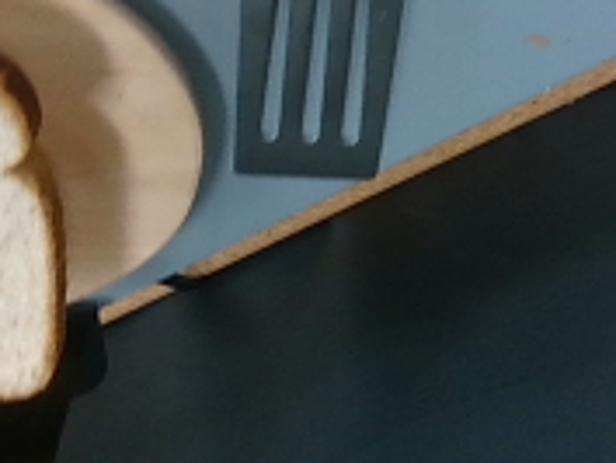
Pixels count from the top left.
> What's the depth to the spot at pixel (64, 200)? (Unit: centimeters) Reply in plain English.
Looking through the camera, the spot at pixel (64, 200) is about 29.8 centimeters away.
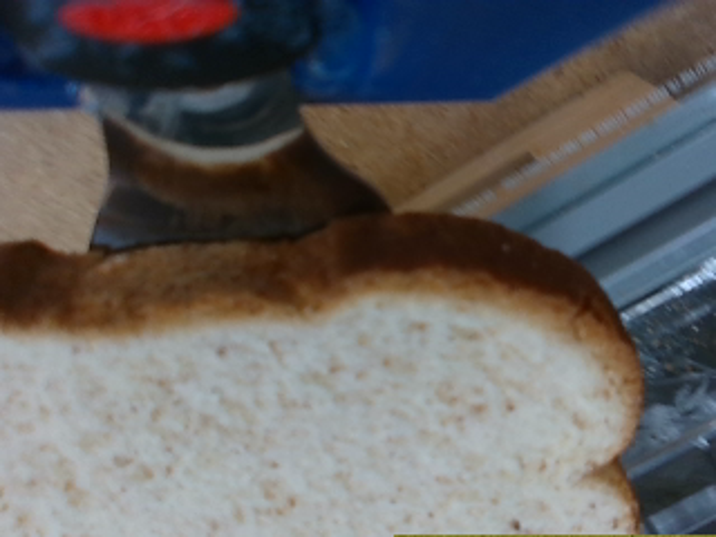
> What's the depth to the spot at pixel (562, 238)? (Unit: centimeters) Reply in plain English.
Looking through the camera, the spot at pixel (562, 238) is about 18.6 centimeters away.
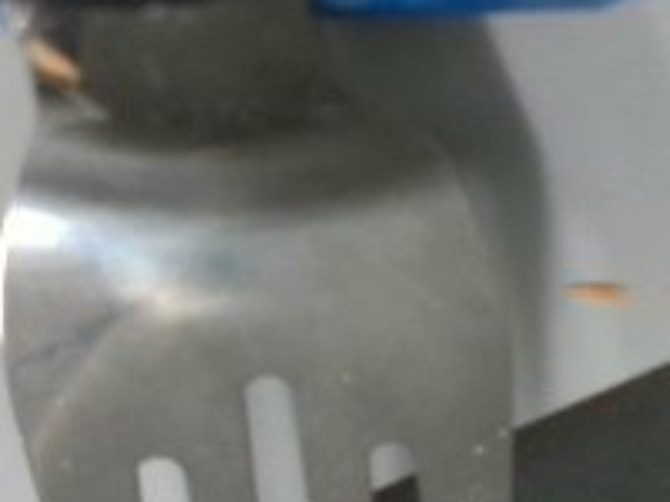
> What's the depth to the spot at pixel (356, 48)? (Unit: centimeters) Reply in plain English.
Looking through the camera, the spot at pixel (356, 48) is about 8.5 centimeters away.
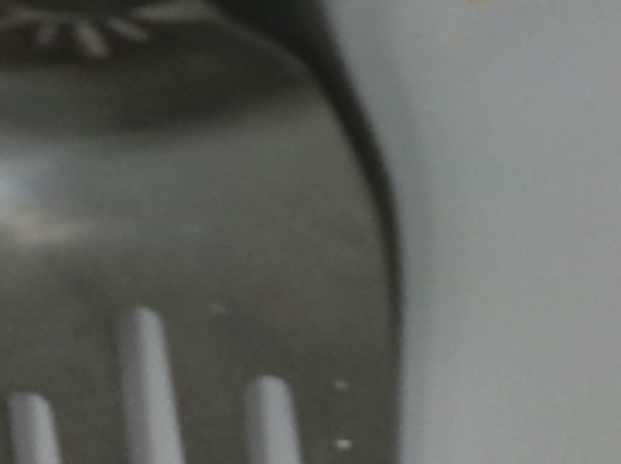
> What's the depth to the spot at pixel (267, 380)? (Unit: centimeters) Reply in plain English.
Looking through the camera, the spot at pixel (267, 380) is about 8.9 centimeters away.
